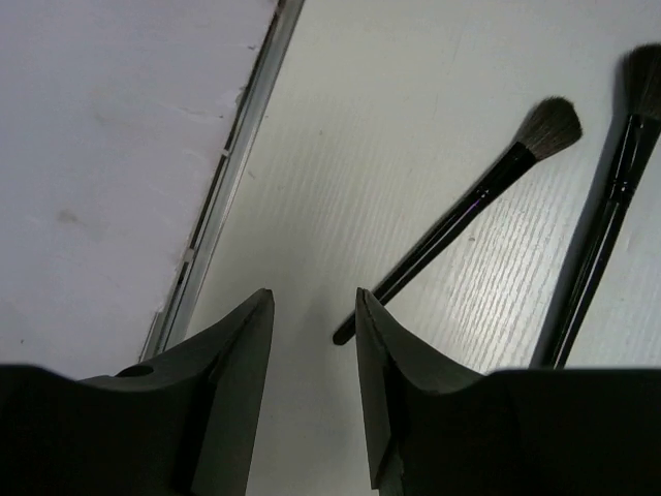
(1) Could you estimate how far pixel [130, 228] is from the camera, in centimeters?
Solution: I'd estimate 23.7 centimeters.
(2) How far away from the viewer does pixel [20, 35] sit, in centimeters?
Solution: Roughly 25.6 centimeters from the viewpoint.
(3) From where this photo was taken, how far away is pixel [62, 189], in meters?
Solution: Depth: 0.245 meters.
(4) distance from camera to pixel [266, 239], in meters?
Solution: It's about 0.229 meters away.
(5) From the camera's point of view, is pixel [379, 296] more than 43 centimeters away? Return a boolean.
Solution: False
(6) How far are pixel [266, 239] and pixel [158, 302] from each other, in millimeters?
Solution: Best guess: 72 millimeters.
